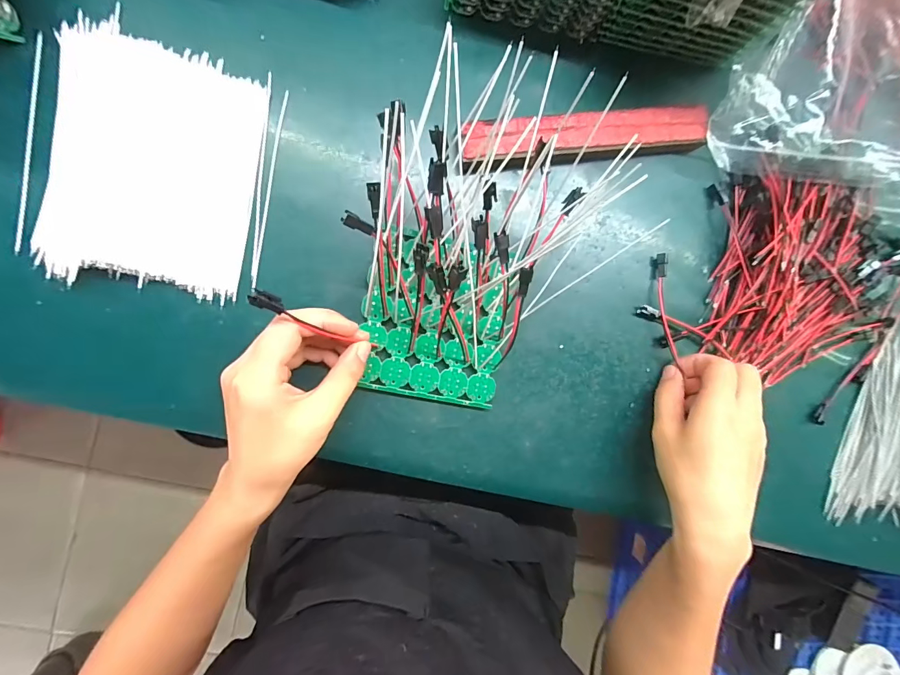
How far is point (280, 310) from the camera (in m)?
0.242
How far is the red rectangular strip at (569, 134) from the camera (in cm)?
30.4
